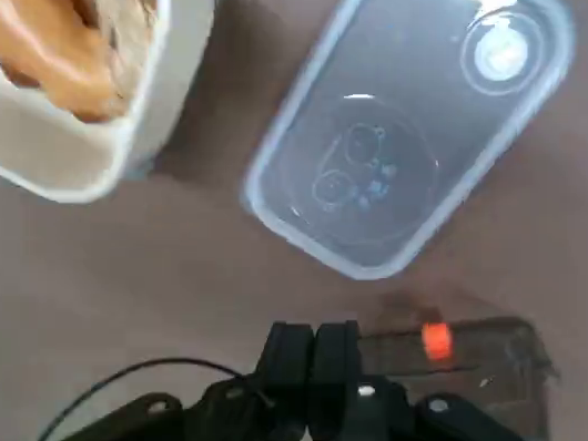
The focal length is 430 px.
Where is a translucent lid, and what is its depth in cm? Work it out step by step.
Location: (444, 47)
Edges: (318, 44), (491, 164)
Apparent span = √((491 - 318)² + (164 - 44)²) = 211 px
Real span ≈ 11.6 cm
Depth = focal length × real span / apparent span = 430 × 11.6 / 211 = 23.6 cm
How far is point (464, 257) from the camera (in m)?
0.268
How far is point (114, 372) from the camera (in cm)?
35.7
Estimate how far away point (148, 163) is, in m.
0.263
